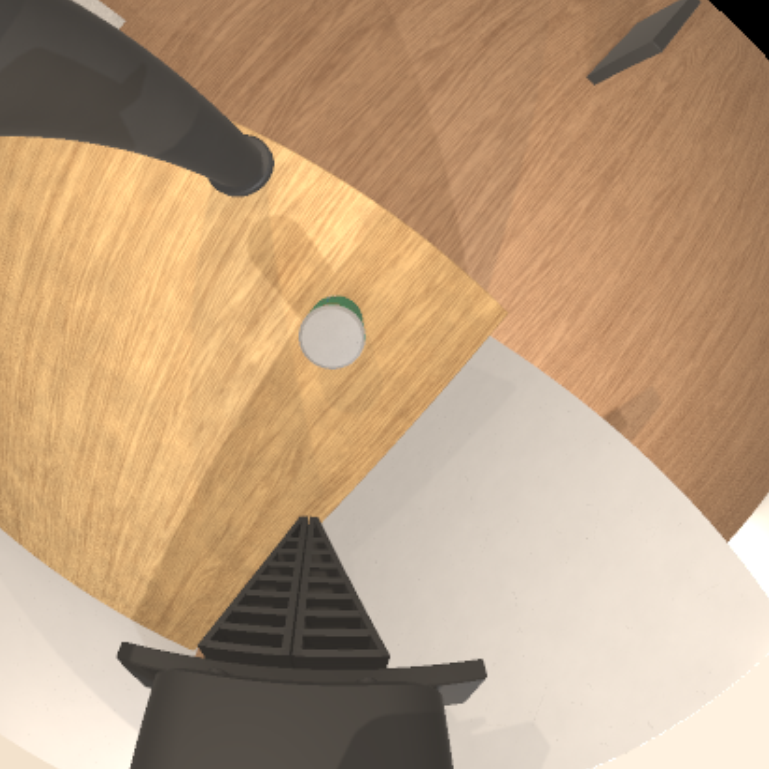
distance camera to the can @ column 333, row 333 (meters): 0.38
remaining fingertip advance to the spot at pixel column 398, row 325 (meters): 0.40
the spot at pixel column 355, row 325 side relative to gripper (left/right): right
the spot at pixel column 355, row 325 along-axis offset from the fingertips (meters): 0.29
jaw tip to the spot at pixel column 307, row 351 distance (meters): 0.29
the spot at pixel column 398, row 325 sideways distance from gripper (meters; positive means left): -0.09
